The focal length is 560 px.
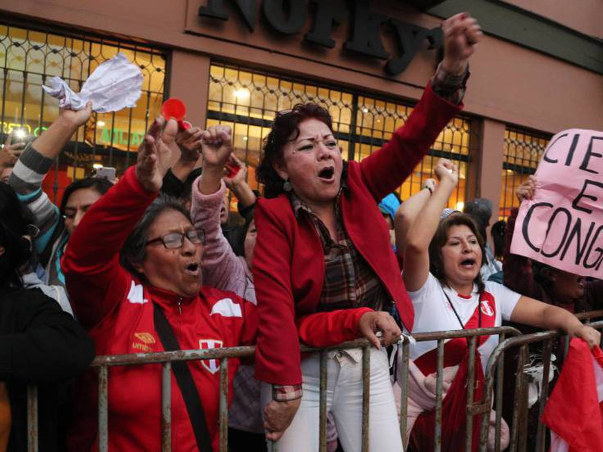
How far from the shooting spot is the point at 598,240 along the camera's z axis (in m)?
3.06

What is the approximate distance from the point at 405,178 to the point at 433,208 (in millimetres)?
173

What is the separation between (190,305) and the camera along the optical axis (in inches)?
84.0

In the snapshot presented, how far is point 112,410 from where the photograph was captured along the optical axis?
6.13ft

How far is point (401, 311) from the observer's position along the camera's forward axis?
204cm

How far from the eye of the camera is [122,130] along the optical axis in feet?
20.5

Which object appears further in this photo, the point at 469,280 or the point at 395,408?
the point at 469,280

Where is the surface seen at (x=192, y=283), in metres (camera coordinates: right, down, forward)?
(-0.41, 0.22, 2.10)

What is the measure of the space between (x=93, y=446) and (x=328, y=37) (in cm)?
607

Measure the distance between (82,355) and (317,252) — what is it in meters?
0.83

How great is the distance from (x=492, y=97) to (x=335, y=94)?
2.68 m

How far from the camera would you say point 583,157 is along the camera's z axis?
10.1ft

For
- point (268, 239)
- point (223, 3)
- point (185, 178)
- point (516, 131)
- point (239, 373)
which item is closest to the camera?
point (268, 239)

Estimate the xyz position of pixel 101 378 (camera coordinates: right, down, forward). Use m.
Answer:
(-0.61, 0.47, 1.75)

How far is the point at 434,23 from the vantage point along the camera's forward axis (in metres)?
8.07

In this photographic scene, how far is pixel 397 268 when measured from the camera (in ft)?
6.99

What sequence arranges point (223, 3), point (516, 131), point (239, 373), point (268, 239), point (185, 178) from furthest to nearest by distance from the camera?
point (516, 131), point (223, 3), point (185, 178), point (239, 373), point (268, 239)

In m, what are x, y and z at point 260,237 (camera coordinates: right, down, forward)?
(-0.15, 0.04, 2.02)

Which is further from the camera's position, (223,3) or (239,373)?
(223,3)

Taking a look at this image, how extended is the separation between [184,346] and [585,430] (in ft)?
5.86

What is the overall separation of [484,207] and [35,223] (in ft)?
11.9

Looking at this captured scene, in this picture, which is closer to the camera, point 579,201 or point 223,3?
point 579,201

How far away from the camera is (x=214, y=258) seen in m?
2.49
